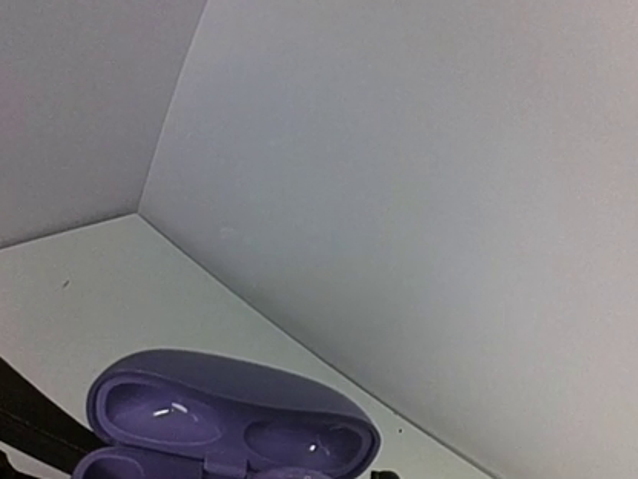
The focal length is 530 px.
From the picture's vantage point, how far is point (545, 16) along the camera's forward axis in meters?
0.47

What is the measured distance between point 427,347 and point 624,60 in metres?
0.40

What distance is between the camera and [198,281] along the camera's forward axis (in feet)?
2.30

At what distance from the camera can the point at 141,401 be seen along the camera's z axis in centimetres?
10.2

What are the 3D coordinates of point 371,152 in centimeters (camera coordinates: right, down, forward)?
(6.0, -9.9, 59.3)

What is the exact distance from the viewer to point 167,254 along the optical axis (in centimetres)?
72.3

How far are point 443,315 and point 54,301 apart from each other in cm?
45.0

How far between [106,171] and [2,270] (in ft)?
0.67

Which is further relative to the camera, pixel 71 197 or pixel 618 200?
pixel 71 197

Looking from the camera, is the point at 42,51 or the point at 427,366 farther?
the point at 427,366

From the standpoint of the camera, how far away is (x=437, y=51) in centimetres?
52.9

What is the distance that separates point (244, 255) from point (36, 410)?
0.61 metres

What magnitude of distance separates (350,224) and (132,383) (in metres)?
0.54

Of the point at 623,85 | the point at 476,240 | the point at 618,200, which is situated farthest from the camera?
the point at 476,240

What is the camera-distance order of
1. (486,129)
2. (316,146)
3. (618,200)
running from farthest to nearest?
(316,146), (486,129), (618,200)

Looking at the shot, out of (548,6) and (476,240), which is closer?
(548,6)

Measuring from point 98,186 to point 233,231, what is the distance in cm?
19.9

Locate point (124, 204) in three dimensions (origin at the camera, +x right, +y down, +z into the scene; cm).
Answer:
(-29.1, -5.1, 75.4)

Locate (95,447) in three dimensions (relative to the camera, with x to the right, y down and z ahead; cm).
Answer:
(-5.1, 4.7, 10.7)

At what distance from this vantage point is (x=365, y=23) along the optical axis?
0.56m

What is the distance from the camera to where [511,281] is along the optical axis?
1.810 feet

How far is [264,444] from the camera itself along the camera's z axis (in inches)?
4.22

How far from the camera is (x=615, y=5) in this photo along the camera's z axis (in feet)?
1.40
